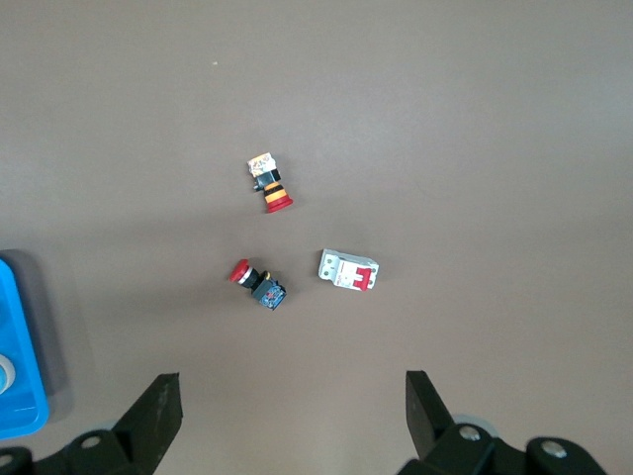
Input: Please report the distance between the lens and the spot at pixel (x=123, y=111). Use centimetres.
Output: 50.2
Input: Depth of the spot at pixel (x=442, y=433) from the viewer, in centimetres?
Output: 11.1
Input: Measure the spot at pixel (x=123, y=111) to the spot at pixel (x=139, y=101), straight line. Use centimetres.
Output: 2.6
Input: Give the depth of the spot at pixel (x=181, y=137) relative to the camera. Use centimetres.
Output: 51.7
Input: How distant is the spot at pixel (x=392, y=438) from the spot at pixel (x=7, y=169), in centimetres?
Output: 69.6
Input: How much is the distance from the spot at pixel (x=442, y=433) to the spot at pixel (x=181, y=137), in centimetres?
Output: 50.2
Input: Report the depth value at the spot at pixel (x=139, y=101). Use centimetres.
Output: 50.3
